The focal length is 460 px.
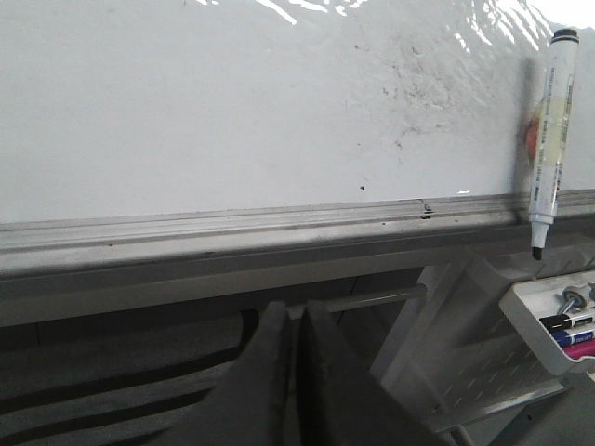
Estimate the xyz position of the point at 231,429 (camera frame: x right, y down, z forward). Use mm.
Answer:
(-9, 31, 63)

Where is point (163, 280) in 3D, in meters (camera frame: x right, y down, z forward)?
(-0.059, 0.033, 0.199)

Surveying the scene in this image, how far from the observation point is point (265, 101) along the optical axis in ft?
0.713

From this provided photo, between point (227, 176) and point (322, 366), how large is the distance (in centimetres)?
13.8

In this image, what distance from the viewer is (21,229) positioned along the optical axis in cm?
17.3

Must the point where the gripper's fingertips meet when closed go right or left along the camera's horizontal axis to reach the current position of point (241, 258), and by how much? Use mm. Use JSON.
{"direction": "left", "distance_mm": 26}

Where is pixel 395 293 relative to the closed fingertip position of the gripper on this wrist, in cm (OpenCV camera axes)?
(7.7, 3.6, 24.3)

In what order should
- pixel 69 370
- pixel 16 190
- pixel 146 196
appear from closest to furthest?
pixel 16 190
pixel 146 196
pixel 69 370

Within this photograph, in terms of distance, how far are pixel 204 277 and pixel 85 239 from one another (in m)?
0.054

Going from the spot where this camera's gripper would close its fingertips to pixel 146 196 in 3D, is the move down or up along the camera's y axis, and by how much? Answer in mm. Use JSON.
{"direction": "up", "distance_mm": 36}

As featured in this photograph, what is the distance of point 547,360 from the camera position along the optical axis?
414mm

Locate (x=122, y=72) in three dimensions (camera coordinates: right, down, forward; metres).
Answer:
(-0.072, -0.054, 0.190)

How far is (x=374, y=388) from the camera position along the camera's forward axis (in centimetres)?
7.6

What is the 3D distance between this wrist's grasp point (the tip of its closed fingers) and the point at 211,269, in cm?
9.9

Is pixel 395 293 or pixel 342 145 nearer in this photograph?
pixel 342 145

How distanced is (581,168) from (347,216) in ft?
0.643

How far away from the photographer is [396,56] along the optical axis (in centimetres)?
25.2

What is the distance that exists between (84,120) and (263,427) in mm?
158

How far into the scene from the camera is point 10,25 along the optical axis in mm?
173

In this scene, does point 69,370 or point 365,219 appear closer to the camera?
point 365,219

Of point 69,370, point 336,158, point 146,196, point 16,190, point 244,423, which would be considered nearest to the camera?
point 244,423

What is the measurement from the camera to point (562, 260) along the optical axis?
1.544 feet

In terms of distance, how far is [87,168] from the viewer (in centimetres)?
18.4

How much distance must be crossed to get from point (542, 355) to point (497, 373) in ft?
0.682

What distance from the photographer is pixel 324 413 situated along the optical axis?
0.069 metres

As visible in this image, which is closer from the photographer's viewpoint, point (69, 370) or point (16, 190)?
point (16, 190)
